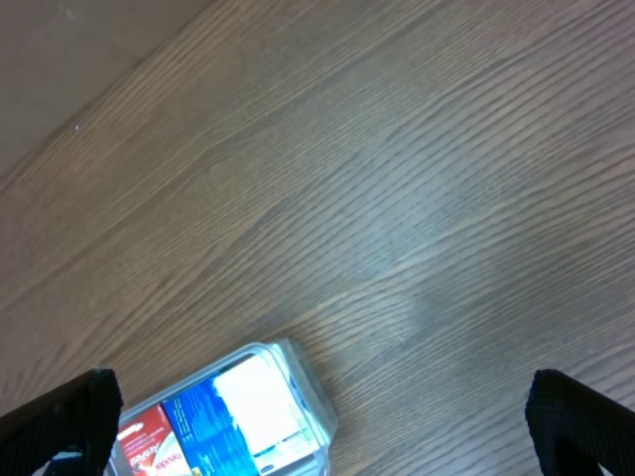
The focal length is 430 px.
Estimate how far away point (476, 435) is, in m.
0.414
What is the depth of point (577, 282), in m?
0.393
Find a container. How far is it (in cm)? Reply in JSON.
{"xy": [240, 421], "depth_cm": 43.4}
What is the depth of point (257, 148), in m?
0.489
